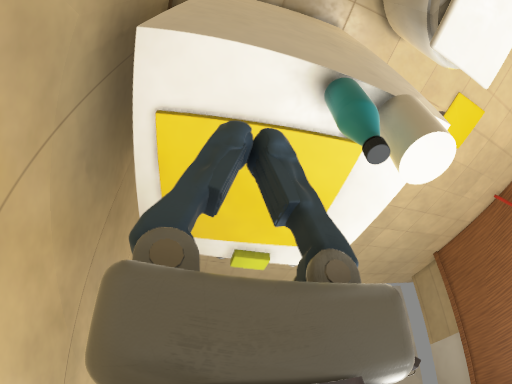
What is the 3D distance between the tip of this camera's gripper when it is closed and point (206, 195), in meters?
0.044

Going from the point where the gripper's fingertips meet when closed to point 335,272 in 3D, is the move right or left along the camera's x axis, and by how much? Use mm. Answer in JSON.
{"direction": "right", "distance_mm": 27}

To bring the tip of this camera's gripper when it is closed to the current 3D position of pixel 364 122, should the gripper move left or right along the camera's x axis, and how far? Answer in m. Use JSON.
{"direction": "right", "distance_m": 0.139}

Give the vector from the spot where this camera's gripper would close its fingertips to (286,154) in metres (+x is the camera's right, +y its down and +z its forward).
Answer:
(0.016, 0.008, -0.013)

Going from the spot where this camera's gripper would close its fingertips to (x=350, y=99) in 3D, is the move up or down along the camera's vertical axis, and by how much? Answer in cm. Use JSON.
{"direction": "up", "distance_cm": 10.1}

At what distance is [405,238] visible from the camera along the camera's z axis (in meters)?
2.375

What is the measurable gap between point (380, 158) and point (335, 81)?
0.155m

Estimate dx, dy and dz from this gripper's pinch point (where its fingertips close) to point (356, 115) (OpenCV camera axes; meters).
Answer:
(0.132, -0.075, 0.188)

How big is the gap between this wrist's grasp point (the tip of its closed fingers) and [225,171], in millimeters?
34

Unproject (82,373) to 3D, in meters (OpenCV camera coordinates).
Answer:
(-0.530, 0.555, 0.540)

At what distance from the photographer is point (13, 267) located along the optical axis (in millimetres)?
288

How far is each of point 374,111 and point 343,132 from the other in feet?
0.173

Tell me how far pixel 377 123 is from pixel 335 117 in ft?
0.206

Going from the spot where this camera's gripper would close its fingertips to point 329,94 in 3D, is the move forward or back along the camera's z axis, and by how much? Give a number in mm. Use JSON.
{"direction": "forward", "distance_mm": 247}

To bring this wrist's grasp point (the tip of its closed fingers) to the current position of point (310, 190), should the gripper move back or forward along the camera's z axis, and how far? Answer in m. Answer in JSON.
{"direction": "back", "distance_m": 0.022}

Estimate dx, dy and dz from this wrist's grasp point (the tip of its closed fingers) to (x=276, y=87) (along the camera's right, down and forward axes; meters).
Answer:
(0.035, -0.140, 0.266)

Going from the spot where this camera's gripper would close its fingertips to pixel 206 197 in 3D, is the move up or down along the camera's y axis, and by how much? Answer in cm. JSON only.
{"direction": "down", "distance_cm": 2.5}

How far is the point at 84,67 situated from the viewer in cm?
42.9

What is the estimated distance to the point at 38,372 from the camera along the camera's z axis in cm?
31.3

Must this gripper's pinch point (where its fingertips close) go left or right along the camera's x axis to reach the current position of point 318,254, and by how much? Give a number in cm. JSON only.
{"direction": "right", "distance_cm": 2.2}
